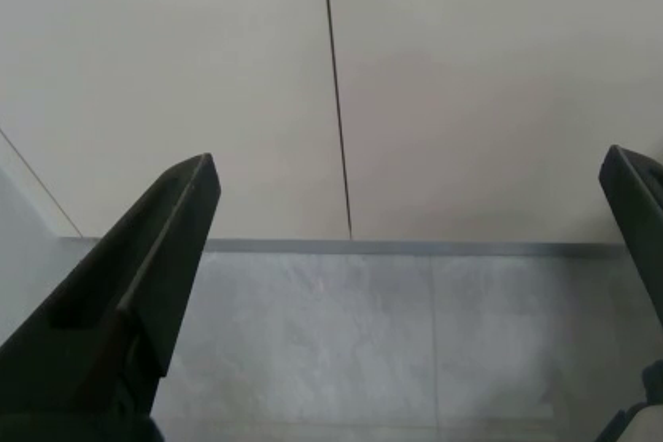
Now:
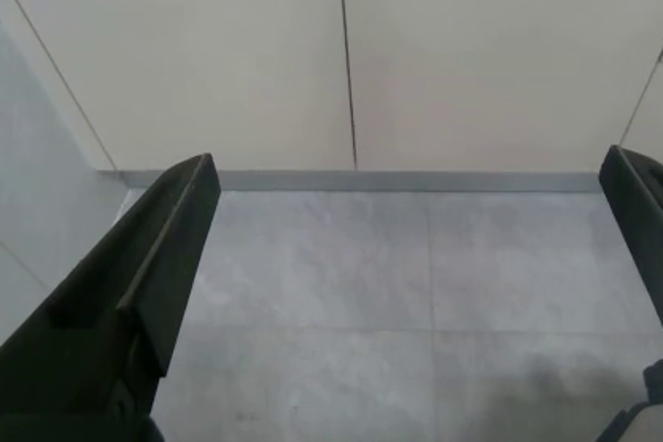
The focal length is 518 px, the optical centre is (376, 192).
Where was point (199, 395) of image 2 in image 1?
out of view
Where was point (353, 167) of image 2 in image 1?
[347, 236]
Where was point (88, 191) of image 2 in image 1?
[49, 263]
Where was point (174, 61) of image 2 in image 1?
[139, 131]
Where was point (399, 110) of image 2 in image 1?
[401, 182]
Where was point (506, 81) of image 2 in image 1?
[525, 154]
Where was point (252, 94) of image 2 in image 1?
[231, 165]
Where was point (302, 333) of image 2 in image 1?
[290, 429]
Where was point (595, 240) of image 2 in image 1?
[618, 317]
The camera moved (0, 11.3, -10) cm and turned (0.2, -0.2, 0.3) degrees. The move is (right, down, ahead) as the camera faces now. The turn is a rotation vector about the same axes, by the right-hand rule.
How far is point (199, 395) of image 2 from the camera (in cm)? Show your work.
Match in image 1: out of view, so can't triangulate
Depth by eye ≈ 75.2 cm
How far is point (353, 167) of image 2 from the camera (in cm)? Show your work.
Match in image 1: (347, 236)
Lens distortion: small
Without the rotation = (347, 236) rotated by (-0.2, 0.2, -0.3) degrees = (349, 238)
Disparity in y = 238 - 167 = 71 px
Pixels from centre = 238 - 192 = 46 px
Depth = (focal length * move down - pixels from centre * move ahead) / disparity = (518 * 11.3 - 46 * (-10)) / 71 = (5853.4 - (-460)) / 71 = 6313.4 / 71 = 88.9 cm
